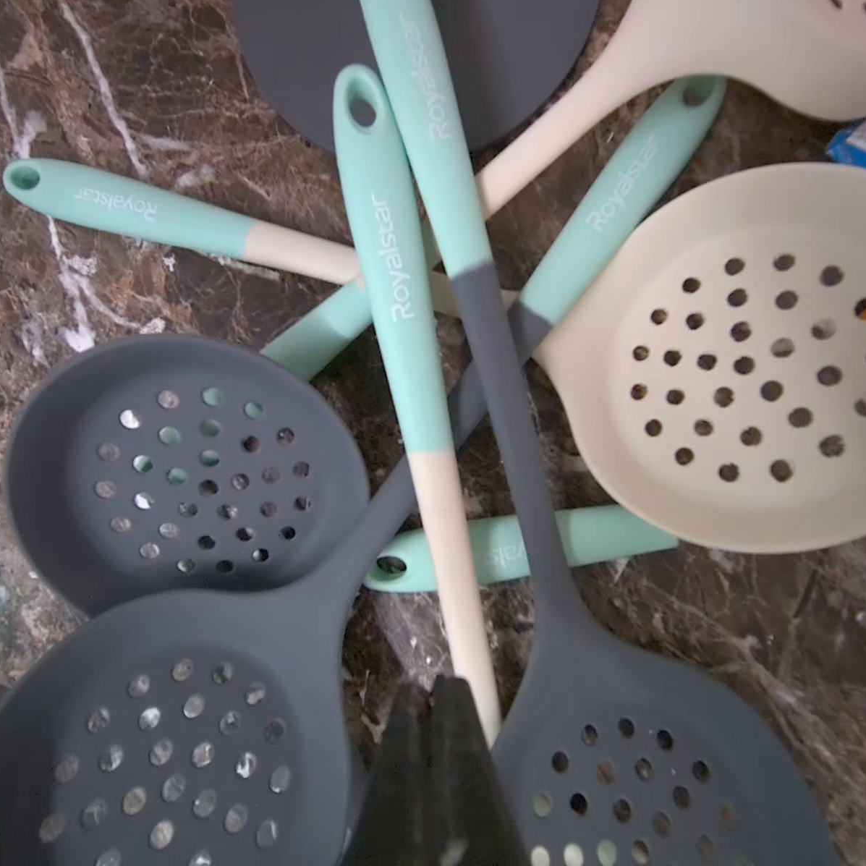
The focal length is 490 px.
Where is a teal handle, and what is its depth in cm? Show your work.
Pixel: (403, 29)
Edge pixels: (403, 139), (461, 122)
Apparent span = √((461 - 403)² + (139 - 122)²) = 60 px
True span ≈ 1.7 cm
Depth = focal length × true span / apparent span = 490 × 1.7 / 60 = 13.9 cm
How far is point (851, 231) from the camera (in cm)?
13.5
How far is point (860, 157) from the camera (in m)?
0.158
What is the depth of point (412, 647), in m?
0.177
